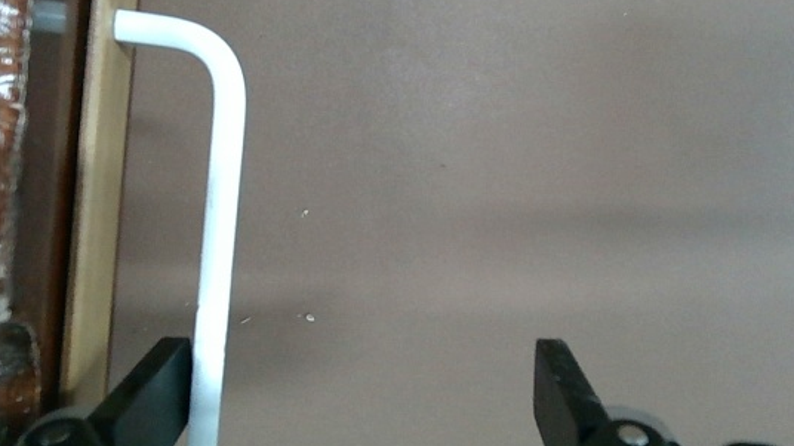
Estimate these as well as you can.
required lateral move for the white bar seen at 145,28 = left
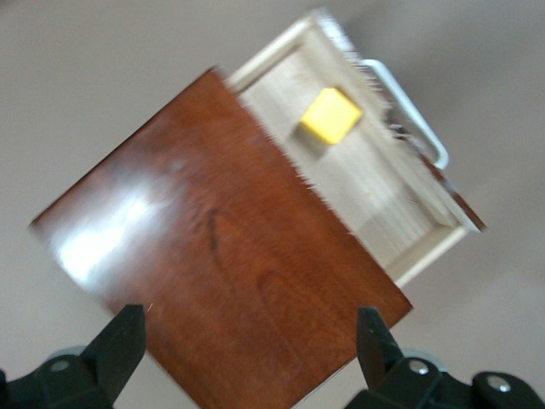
required lateral move for the handle seen at 439,152 = right
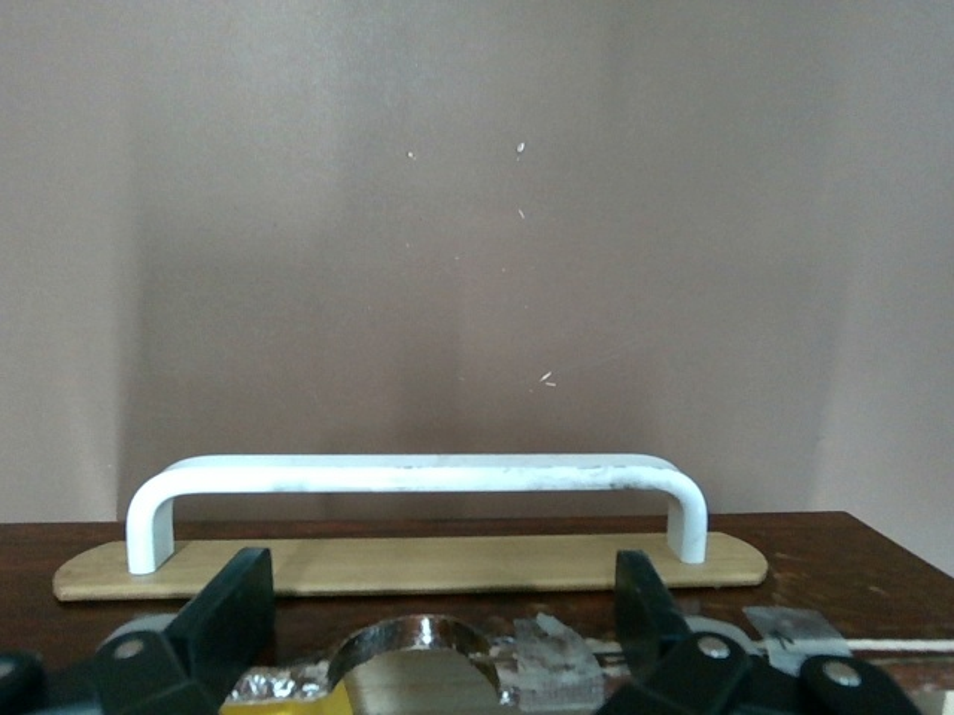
required lateral move for the white bar handle seen at 233,472 = left
